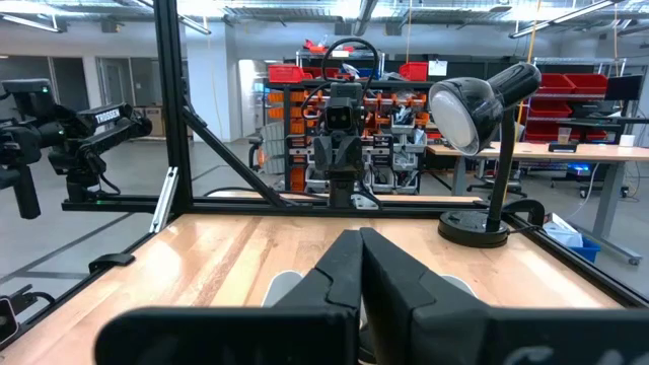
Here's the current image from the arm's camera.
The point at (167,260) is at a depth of 0.5 m.
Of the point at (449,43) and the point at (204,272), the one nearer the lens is the point at (204,272).
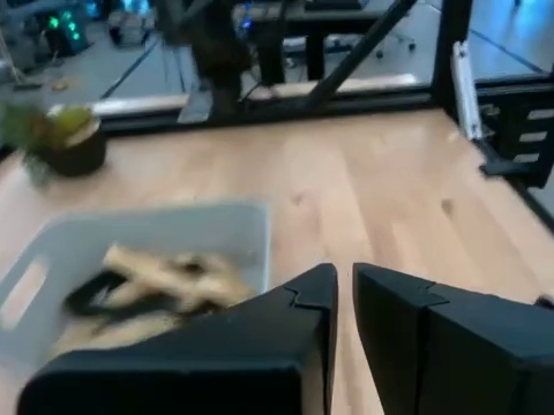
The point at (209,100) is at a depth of 0.7 m.
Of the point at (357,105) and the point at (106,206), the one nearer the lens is the point at (106,206).
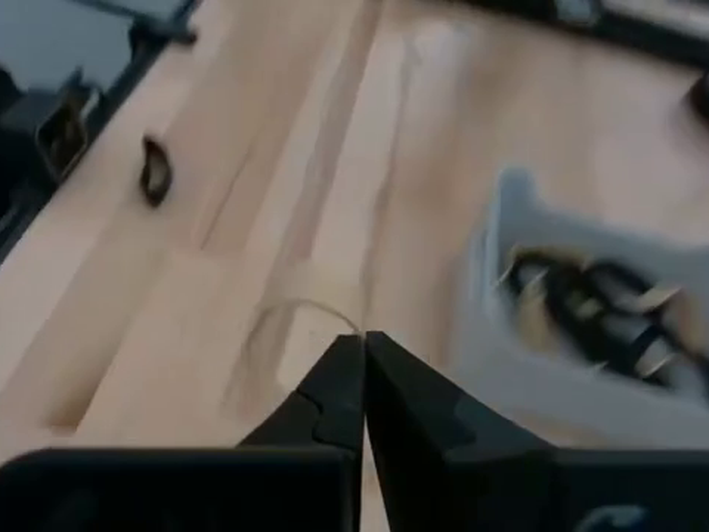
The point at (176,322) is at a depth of 0.3 m.
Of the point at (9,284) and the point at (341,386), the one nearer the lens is the point at (341,386).
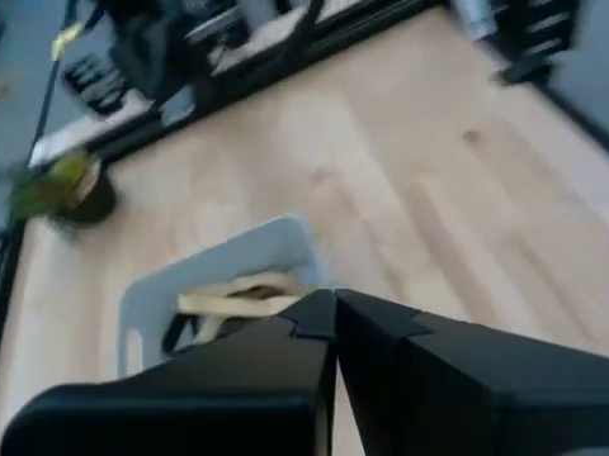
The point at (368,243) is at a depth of 0.4 m.
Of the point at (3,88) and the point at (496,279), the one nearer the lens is the point at (496,279).
